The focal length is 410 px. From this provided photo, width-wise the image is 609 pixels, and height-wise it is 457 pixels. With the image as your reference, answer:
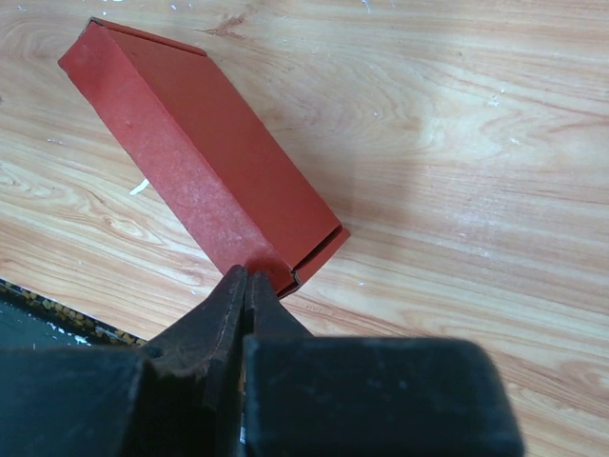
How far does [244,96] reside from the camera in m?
0.221

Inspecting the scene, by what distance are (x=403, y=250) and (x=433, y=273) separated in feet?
0.060

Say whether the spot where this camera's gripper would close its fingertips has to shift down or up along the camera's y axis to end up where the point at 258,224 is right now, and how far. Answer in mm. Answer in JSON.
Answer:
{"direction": "up", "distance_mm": 19}

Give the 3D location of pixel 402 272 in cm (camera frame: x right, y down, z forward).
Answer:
(5.0, 2.3, 21.7)

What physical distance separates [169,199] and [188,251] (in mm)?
105

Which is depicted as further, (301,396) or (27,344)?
(27,344)

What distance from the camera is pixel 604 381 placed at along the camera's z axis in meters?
0.202

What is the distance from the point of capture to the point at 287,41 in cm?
21.0

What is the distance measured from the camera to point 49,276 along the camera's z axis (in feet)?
0.929

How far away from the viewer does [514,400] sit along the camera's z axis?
0.702 feet

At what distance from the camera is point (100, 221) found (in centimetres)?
26.2

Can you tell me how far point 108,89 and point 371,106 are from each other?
0.122 m

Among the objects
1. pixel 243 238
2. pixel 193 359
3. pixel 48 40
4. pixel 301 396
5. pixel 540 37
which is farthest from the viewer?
pixel 48 40

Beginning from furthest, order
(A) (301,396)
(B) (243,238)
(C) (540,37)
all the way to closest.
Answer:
(C) (540,37) > (B) (243,238) > (A) (301,396)

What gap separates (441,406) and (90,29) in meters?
0.171

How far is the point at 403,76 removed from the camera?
0.200m

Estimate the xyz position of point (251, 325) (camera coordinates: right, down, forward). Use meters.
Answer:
(-0.012, 0.022, 0.091)

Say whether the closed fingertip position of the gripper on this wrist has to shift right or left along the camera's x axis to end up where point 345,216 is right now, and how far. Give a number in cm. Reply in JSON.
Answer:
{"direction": "right", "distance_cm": 4.2}

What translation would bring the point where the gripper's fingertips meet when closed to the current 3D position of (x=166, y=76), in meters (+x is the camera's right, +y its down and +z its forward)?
(-0.036, -0.079, 0.014)

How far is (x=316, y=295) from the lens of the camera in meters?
0.232

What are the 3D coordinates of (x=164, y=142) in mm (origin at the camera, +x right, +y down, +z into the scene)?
(-52, -32, 146)

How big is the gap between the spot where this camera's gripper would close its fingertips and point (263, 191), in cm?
3.7

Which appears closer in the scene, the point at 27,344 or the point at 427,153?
the point at 427,153

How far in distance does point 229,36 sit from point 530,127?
0.155m

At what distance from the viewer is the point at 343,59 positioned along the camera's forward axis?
20.5 cm

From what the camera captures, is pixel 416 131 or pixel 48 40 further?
pixel 48 40

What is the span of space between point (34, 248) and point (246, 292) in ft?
0.816
